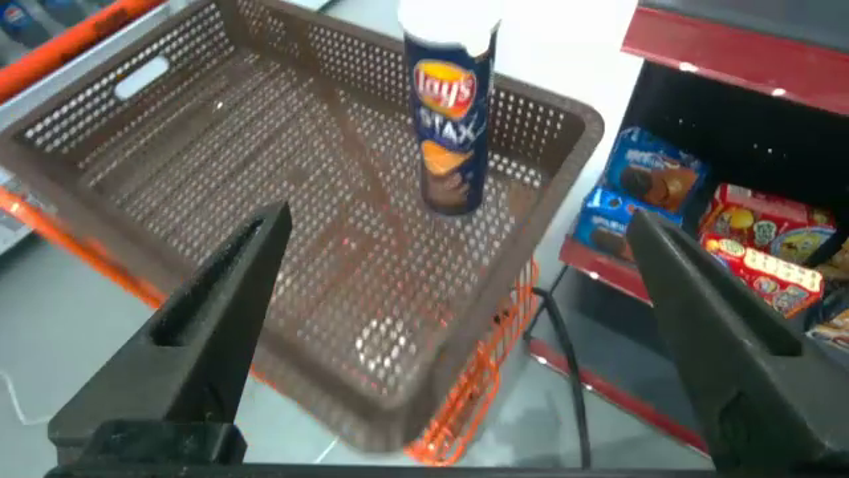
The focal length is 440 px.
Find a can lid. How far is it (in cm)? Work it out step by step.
Position in the image: (443, 21)
Edge pixels: (403, 28), (495, 28)
Size in the image = 495 − 403 = 92 px
True size ≈ 5.7 cm
Depth = focal length × true size ÷ size in the image = 440 × 5.7 ÷ 92 = 27.3 cm
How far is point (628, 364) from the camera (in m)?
1.028
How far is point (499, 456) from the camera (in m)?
0.991
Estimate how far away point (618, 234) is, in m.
0.661
